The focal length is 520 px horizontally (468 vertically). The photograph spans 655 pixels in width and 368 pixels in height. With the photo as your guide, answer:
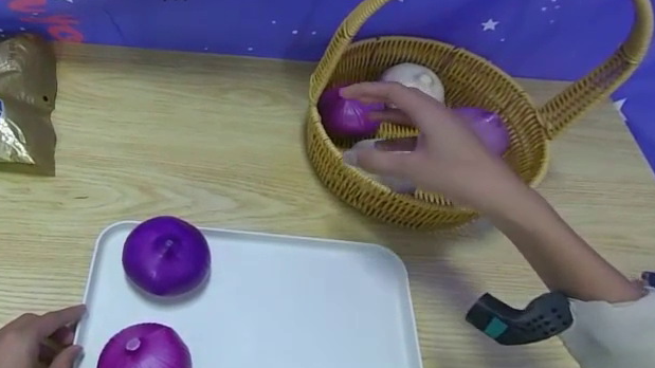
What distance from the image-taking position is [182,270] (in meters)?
0.452

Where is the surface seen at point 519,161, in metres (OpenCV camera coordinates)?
(0.203, -0.031, 0.635)

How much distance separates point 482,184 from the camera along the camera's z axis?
1.311ft

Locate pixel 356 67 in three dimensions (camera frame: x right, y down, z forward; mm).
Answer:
(35, -161, 658)

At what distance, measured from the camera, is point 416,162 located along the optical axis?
0.416 meters

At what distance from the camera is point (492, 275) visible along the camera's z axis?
0.590 meters

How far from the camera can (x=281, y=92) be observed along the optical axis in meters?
0.664

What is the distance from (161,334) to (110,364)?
0.045 m

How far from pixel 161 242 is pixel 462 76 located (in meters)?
0.436

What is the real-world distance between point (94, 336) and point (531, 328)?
33.5 cm

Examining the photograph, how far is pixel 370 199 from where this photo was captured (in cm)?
54.2

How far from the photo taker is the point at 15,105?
0.491 m

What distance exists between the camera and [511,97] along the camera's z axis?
653mm

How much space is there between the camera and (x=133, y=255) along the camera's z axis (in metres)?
0.445

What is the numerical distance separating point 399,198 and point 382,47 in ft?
0.767

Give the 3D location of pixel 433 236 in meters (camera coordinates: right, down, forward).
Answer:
(0.105, 0.059, 0.597)
